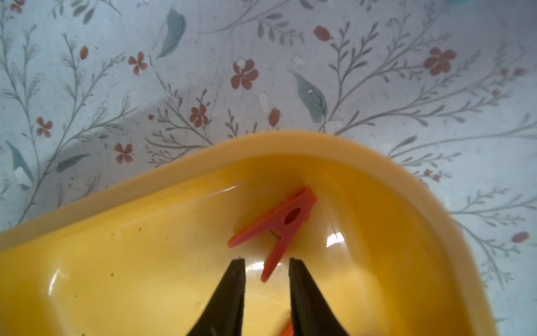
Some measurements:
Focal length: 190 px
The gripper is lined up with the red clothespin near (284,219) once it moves 10 mm right and 11 mm up.
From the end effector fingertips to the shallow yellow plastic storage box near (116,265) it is 113 mm.
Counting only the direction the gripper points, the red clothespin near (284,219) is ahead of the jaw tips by 23 mm.
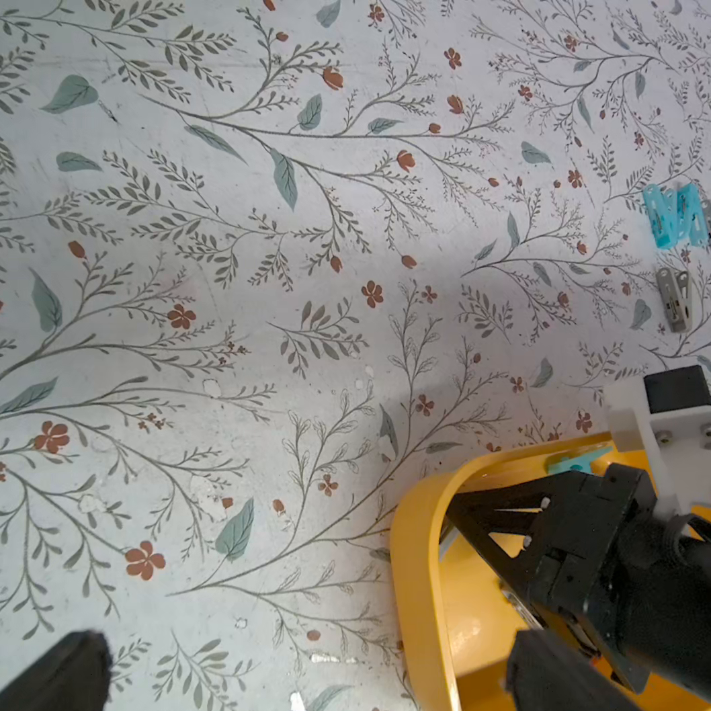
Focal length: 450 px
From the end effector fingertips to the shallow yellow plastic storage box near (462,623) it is 230 mm.
